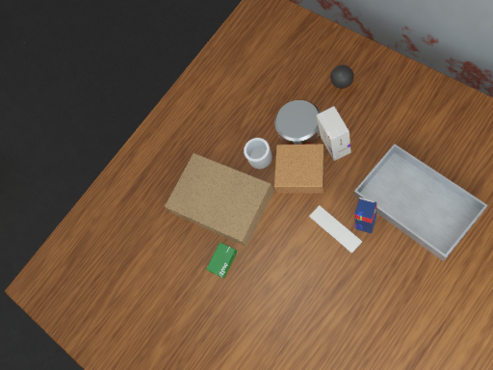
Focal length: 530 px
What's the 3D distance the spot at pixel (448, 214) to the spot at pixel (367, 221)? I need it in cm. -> 15
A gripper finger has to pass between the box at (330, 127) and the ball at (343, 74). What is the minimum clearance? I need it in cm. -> 8
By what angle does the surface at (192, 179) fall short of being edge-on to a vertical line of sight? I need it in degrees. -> 90
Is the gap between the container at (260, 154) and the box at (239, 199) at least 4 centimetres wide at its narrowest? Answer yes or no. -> no
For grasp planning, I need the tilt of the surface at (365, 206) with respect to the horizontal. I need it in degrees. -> 0
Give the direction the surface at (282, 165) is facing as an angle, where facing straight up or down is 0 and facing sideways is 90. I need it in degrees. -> 0
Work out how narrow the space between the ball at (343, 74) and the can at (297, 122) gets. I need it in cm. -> 6
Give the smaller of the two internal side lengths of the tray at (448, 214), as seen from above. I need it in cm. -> 10
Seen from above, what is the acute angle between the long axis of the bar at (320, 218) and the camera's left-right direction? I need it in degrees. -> 45
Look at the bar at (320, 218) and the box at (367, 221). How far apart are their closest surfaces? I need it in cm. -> 1
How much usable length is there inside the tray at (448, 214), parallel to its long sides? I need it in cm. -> 17
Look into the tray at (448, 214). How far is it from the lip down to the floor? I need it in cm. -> 3
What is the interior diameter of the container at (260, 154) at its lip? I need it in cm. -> 4
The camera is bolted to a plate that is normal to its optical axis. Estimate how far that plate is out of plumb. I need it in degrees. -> 66
